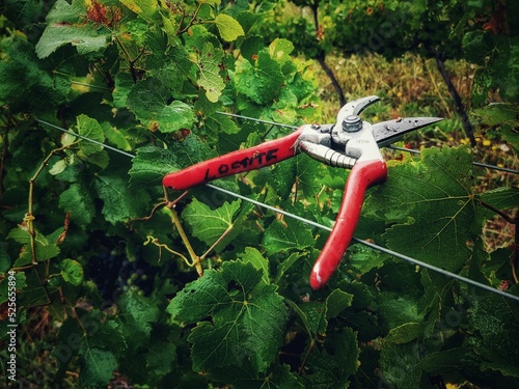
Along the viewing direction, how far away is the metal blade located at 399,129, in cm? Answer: 53.2 cm from the camera.
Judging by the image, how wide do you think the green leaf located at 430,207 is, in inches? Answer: My estimate is 3.2 in.
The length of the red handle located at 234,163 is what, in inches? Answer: Around 4.3 in long.
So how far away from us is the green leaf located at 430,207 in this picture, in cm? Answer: Somewhere near 49.5 cm.
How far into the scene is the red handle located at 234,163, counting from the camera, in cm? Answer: That's 53.2 cm.
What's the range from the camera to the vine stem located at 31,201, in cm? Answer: Estimated at 60.3 cm.
